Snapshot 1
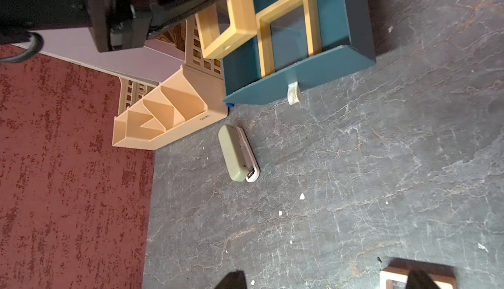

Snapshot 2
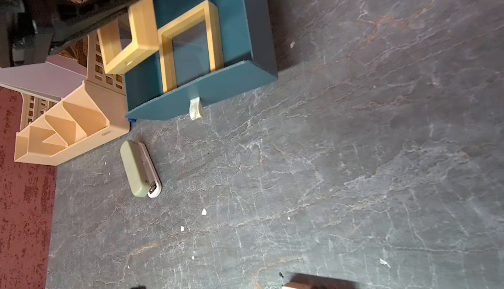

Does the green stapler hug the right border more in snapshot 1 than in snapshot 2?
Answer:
yes
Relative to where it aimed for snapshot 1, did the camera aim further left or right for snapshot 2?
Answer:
right
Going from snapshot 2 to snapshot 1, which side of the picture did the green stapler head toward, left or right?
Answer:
right
